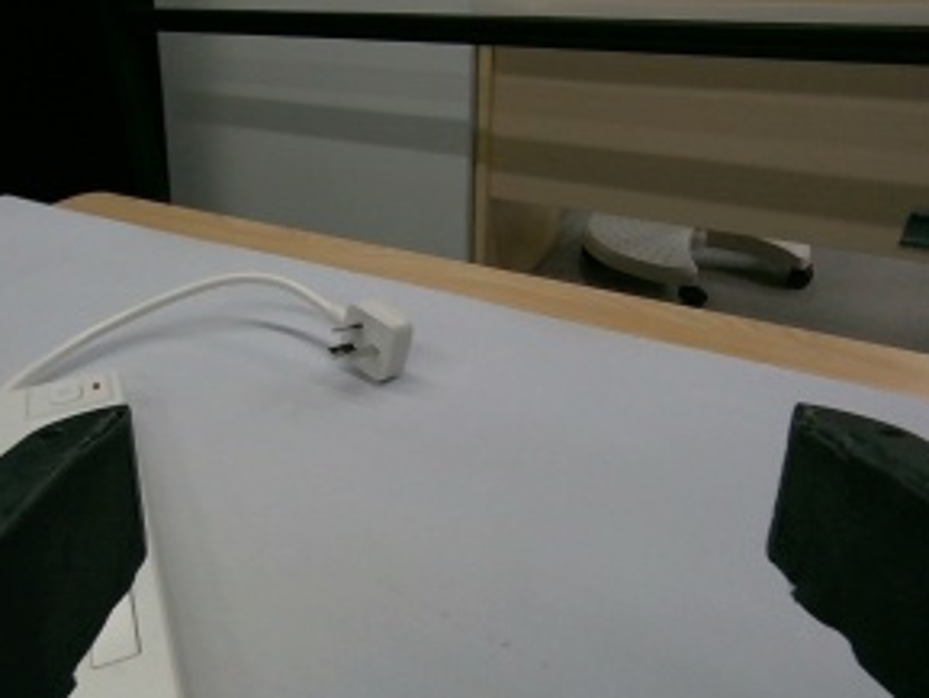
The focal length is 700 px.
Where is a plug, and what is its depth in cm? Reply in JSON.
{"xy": [377, 329], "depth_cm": 36.3}
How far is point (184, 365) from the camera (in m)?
0.40
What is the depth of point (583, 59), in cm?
134.4
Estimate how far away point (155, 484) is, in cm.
31.2
